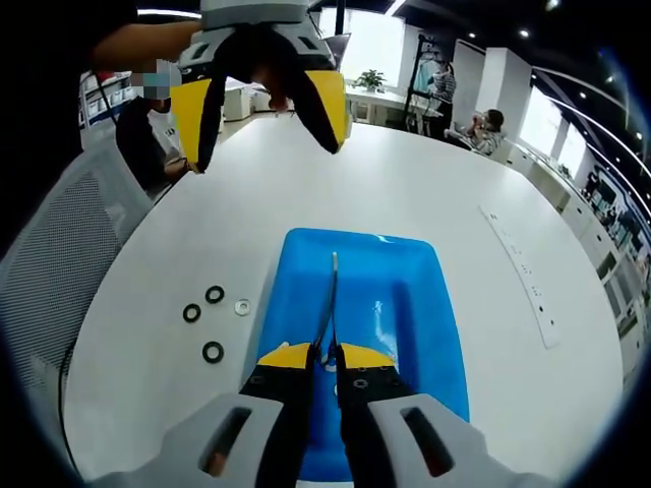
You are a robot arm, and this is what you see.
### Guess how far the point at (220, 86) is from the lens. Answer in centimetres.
7.5cm, roughly.

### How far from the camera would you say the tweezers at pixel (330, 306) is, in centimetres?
Close to 17.7cm.

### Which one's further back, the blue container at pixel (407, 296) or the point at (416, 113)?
The point at (416, 113) is further.

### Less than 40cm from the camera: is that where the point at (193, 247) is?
Yes.

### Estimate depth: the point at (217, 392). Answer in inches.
Looks like 4.6in.

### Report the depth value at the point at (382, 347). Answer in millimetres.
Roughly 155mm from the viewpoint.

